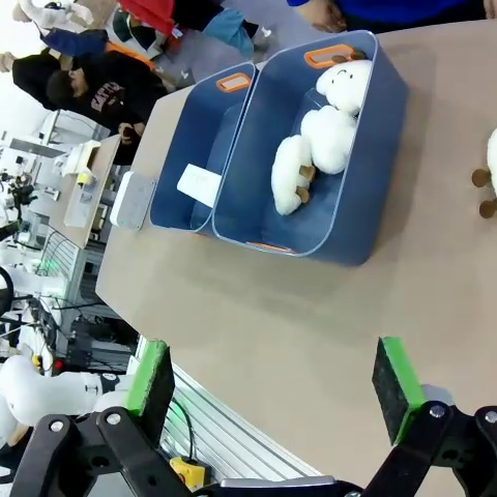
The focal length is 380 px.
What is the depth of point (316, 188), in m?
0.49
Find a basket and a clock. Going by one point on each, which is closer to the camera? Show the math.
Basket: pixel (175, 154), depth ≈ 65.4 cm
Clock: pixel (198, 183), depth ≈ 55.9 cm
Depths: 55.9 < 65.4
Answer: clock
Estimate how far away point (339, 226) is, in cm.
35.3
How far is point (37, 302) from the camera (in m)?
1.89
